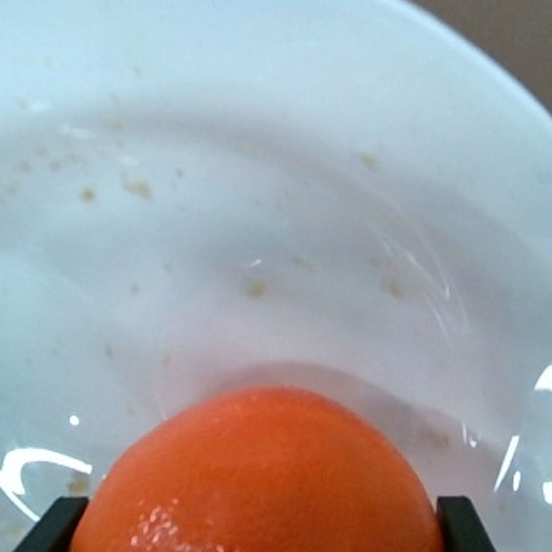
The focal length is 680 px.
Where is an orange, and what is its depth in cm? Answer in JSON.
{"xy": [259, 537], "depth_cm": 11.4}
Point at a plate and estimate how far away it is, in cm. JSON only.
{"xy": [84, 177], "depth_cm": 16.1}
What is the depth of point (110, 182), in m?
0.16
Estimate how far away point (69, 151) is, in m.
0.16
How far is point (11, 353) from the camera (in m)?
0.18
